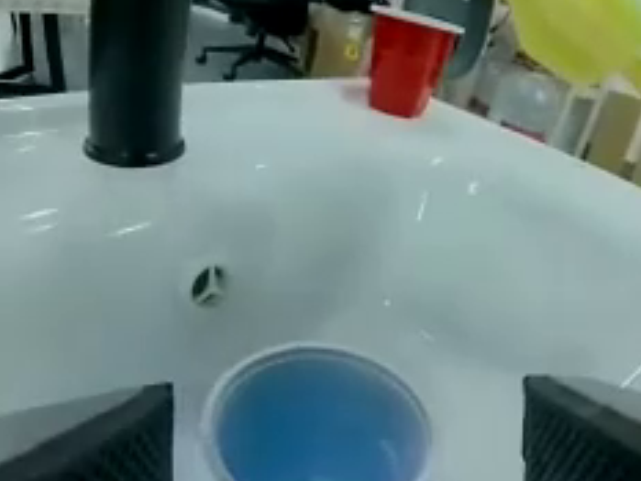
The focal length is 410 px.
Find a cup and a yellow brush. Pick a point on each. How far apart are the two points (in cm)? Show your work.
Cup: at (411, 48), depth ≈ 29.9 cm
Yellow brush: at (576, 9), depth ≈ 9.6 cm
Difference in the image plane ≈ 6.0 cm
Depth difference = 29.9 - 9.6 = 20.3 cm
Straight-line distance = sqrt(difference in the image plane^2 + depth difference^2) = sqrt(6.0^2 + 20.3^2) = 21.2 cm
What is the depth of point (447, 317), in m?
0.154
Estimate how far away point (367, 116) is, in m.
0.308
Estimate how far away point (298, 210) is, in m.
0.186
